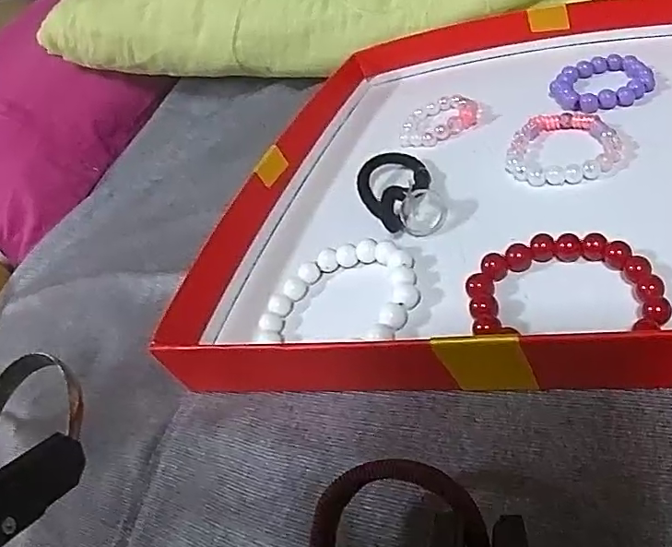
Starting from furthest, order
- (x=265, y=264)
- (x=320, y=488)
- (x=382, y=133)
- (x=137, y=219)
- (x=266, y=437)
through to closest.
(x=137, y=219) → (x=382, y=133) → (x=265, y=264) → (x=266, y=437) → (x=320, y=488)

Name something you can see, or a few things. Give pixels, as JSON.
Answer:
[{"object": "dark red hair tie", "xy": [371, 483]}]

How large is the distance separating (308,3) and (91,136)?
0.913 ft

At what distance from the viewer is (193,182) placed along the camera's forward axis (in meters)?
0.415

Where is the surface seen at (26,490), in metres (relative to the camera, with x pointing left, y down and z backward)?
(0.098, 0.058, -0.145)

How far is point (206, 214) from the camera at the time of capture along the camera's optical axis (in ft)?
1.190

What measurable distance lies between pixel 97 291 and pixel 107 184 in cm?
18.2

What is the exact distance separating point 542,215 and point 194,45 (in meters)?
0.369

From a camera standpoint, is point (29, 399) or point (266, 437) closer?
point (266, 437)

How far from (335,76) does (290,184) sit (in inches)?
3.94

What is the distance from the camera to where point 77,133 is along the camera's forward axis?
0.543 meters

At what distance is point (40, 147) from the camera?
530 millimetres

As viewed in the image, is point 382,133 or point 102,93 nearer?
point 382,133

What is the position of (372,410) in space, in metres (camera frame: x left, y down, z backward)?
(-0.012, 0.045, -0.183)

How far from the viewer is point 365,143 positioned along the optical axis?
32.3 cm

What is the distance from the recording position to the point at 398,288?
0.211 m

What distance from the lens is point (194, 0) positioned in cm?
44.6

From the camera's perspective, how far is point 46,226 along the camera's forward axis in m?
0.513
